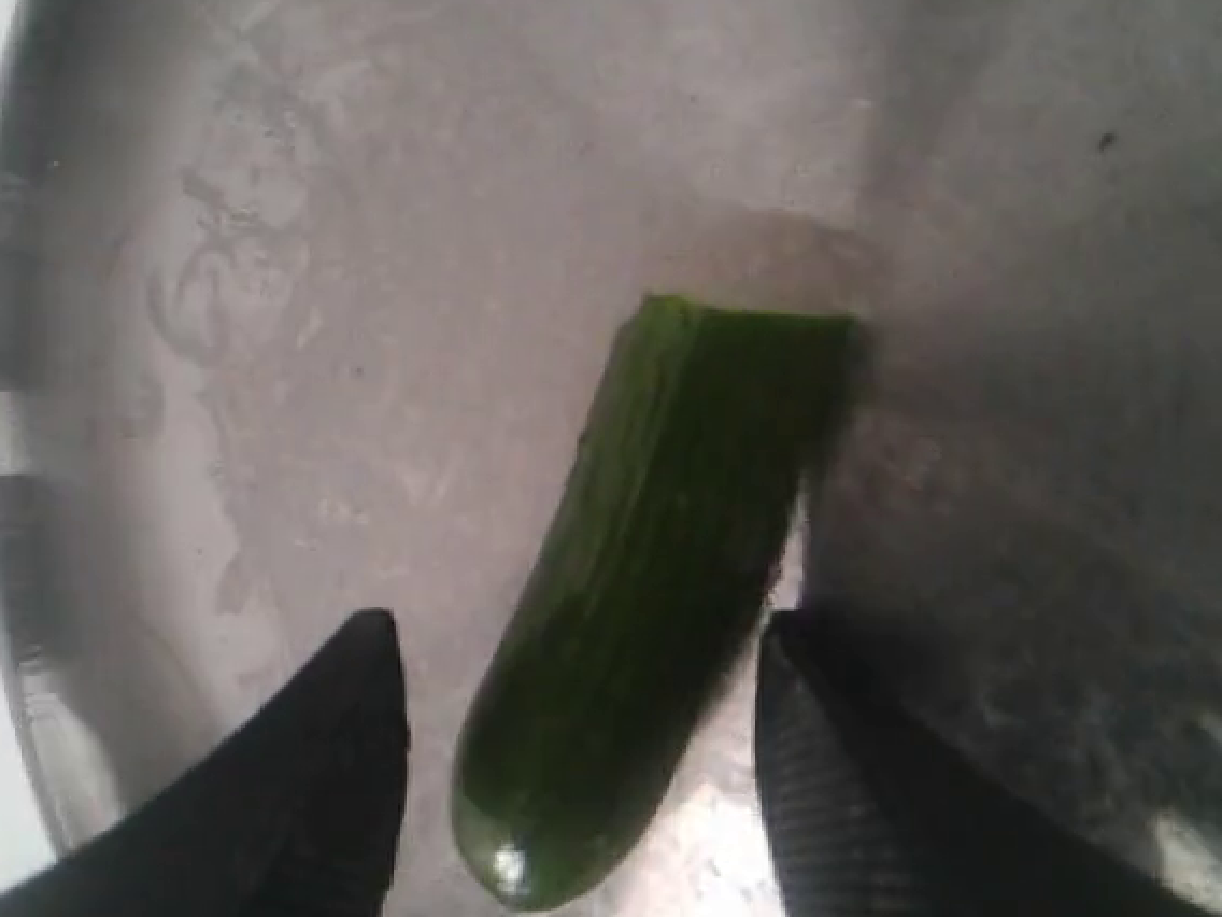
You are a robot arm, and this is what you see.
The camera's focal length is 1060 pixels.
Input: What's the biggest dimension of the vegetable?
Output: Approximately 68 millimeters.
